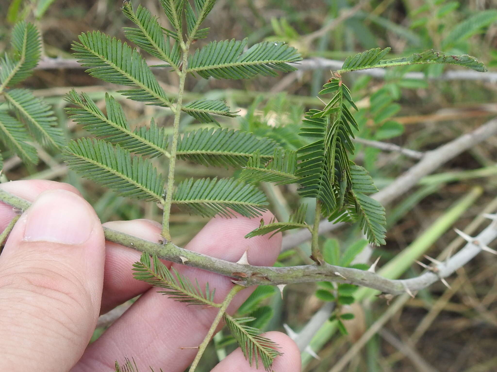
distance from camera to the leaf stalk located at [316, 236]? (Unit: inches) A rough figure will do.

5 inches.

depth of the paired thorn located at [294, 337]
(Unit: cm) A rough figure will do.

17 centimetres.

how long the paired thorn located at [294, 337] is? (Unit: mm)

15 millimetres.

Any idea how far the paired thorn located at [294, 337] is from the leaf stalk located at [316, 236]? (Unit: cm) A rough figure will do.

5 centimetres.

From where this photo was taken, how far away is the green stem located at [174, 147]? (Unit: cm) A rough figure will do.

13 centimetres.

